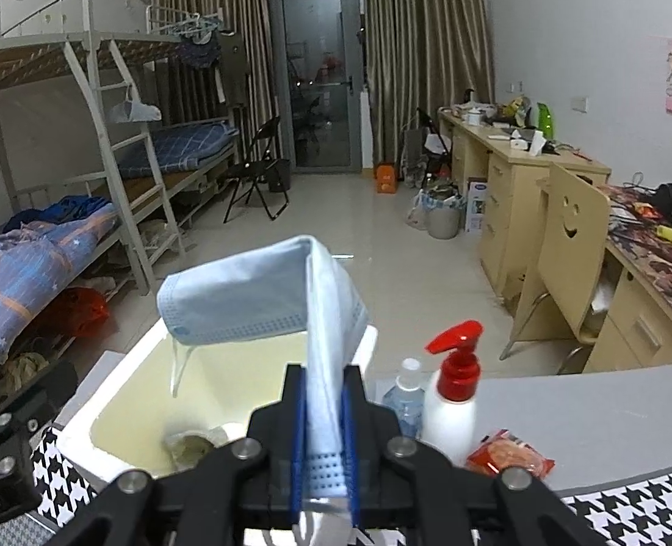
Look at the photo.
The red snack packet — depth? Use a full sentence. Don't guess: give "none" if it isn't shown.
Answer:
The photo places the red snack packet at a depth of 1.0 ft.
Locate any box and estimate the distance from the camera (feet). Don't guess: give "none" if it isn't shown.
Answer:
[126, 394], 0.7 ft
